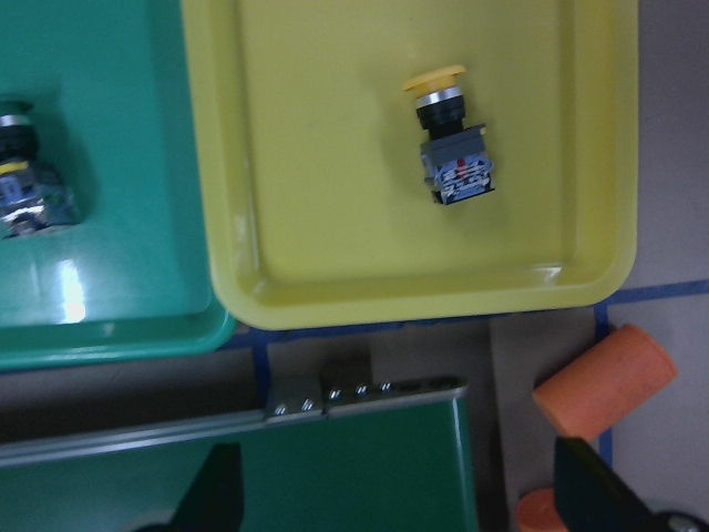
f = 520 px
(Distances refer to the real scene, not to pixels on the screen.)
The vector from the spot at pixel (390, 242) to the spot at pixel (640, 384) has a length of 18.0 cm.
Judging by eye, the spot at pixel (161, 84) is 31.0 cm from the camera.
Looking through the camera, the spot at pixel (481, 255) is about 34.1 cm away.
The spot at pixel (390, 242) lies at roughly 33.5 cm from the camera.
A straight line from the spot at pixel (481, 255) to the spot at pixel (161, 84) would be 22.7 cm long.
Between the spot at pixel (277, 361) and the spot at pixel (13, 407), the distance is 17.1 cm.
